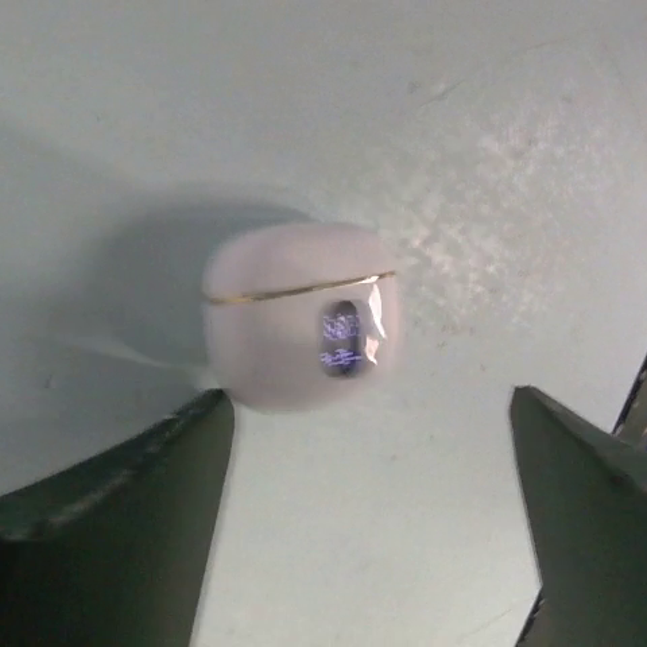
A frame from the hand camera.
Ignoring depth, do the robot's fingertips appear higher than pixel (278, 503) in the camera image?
Yes.
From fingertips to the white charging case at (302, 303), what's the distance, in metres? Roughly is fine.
Approx. 0.04 metres.
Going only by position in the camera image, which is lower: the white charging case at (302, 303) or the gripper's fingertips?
The gripper's fingertips.
